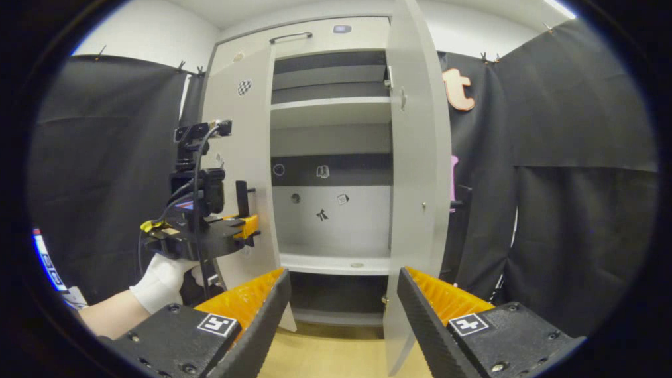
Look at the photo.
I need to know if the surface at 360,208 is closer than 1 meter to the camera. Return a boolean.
true
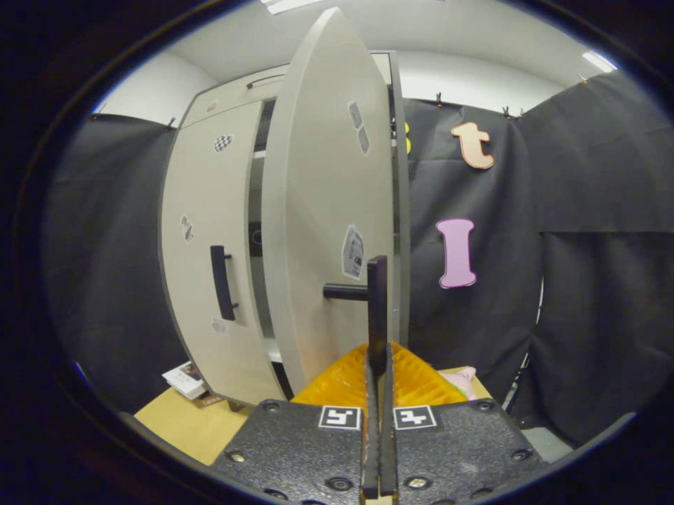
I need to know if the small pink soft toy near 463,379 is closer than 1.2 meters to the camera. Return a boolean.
true
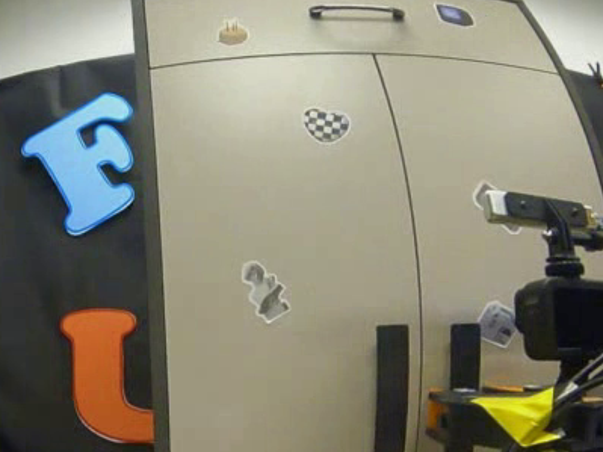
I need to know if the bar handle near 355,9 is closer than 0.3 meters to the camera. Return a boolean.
false
